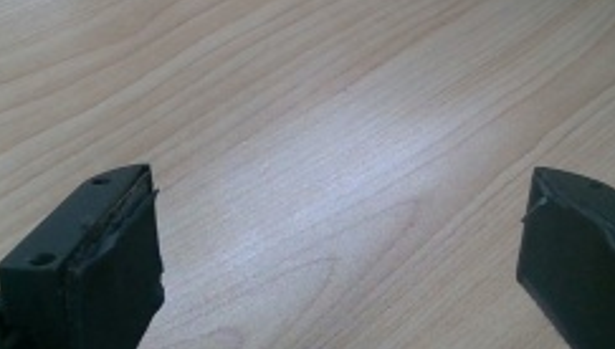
please estimate depth for the spot at (x=446, y=74)
(in m) -> Along the camera's viewing axis, the spot at (x=446, y=74) is 0.234 m out.
how far between the spot at (x=355, y=206) and the spot at (x=97, y=110)
(in m) -> In the real scene, the spot at (x=355, y=206) and the spot at (x=97, y=110) are separated by 0.101 m, point to point.
What's the additional depth of the spot at (x=97, y=110) compared with the spot at (x=191, y=307) (m)? -> Compared with the spot at (x=191, y=307), the spot at (x=97, y=110) is farther from the lens by 0.032 m.
Roughly how far is the spot at (x=299, y=309) from the spot at (x=191, y=307) in the actual scene (m)? -> Measured point to point, the spot at (x=299, y=309) and the spot at (x=191, y=307) are 0.035 m apart.
Next, the distance between the spot at (x=206, y=178) and the spot at (x=223, y=188). (in m) -> As the crow flies, the spot at (x=206, y=178) to the spot at (x=223, y=188) is 0.007 m.
